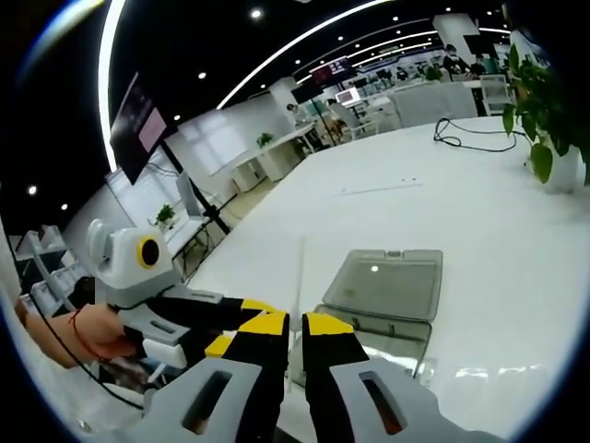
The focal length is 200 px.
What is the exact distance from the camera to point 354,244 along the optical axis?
0.386 meters

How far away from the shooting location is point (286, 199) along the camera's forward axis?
0.794 m

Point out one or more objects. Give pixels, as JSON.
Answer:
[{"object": "clear divider", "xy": [300, 268]}]

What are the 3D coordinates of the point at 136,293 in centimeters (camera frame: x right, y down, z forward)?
(-13.1, 5.5, 11.4)

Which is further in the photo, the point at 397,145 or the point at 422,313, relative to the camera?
the point at 397,145

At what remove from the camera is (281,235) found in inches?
22.44

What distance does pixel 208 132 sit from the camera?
15.397 feet

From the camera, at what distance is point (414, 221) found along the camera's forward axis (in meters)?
0.340

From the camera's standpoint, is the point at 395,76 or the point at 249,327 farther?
the point at 395,76

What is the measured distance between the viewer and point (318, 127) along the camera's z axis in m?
3.993

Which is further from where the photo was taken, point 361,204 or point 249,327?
point 361,204

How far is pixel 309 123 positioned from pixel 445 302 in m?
4.517

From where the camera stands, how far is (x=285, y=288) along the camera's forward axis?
38.6 centimetres

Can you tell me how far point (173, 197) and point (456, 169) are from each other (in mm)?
5200

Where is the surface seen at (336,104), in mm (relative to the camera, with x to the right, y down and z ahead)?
(484, -1424, 1934)

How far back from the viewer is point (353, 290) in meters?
0.270

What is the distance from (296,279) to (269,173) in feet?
12.911

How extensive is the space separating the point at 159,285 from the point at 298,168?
3.470ft
